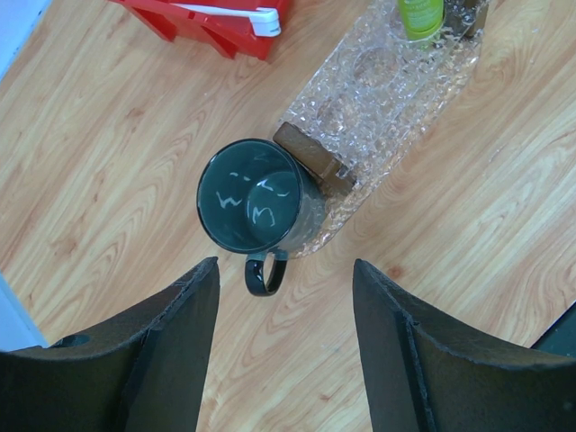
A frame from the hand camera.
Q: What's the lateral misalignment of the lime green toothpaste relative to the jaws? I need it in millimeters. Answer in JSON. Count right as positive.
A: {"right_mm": 96}
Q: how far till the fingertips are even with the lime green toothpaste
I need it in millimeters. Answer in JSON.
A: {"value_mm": 203}
